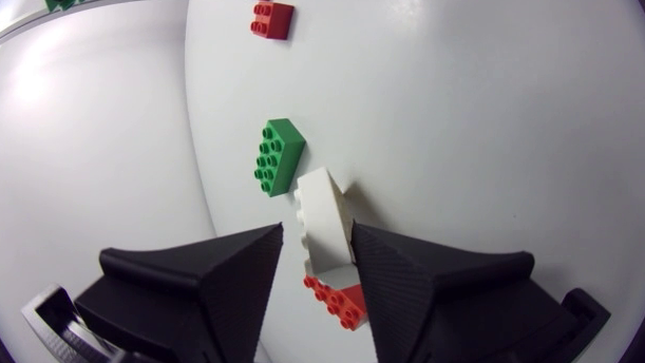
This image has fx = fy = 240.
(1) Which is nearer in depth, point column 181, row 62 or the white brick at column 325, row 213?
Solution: The white brick at column 325, row 213.
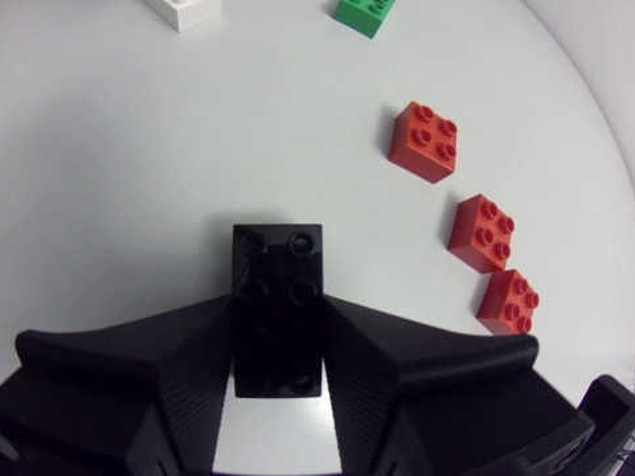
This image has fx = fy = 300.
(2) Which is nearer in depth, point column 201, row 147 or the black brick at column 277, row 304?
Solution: The black brick at column 277, row 304.
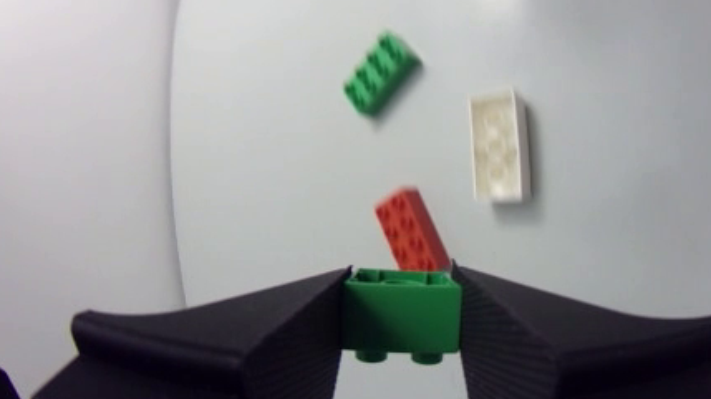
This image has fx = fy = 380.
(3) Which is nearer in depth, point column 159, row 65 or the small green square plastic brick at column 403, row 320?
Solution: The small green square plastic brick at column 403, row 320.
